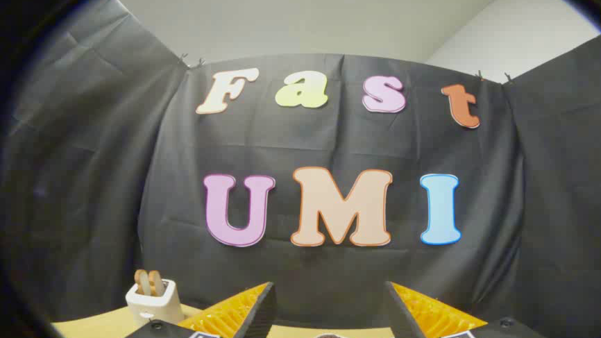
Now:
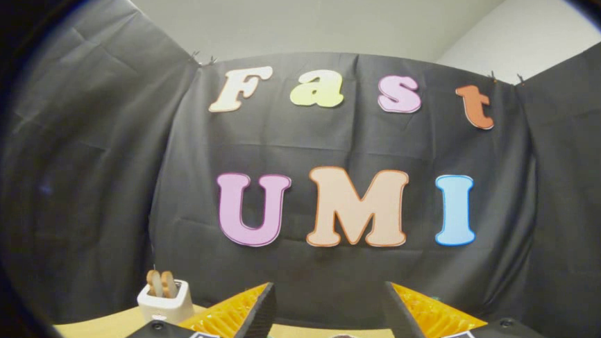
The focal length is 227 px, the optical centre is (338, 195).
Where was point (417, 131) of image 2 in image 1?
[401, 131]
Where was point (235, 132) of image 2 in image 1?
[221, 133]
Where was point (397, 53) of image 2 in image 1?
[384, 53]
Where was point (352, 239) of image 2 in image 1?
[337, 239]
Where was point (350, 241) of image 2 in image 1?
[334, 240]
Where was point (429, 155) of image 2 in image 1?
[414, 154]
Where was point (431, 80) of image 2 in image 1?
[416, 80]
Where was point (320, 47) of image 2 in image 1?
[309, 48]
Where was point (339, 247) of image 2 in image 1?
[324, 247]
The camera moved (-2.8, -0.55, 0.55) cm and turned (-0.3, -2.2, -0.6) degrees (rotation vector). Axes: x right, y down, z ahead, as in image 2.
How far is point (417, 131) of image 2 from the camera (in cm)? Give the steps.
Match in image 1: (401, 131)
Lens distortion: too large to triangulate
Depth ≈ 90.1 cm
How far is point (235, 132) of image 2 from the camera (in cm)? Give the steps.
Match in image 1: (221, 133)
Lens distortion: too large to triangulate
Depth ≈ 91.4 cm
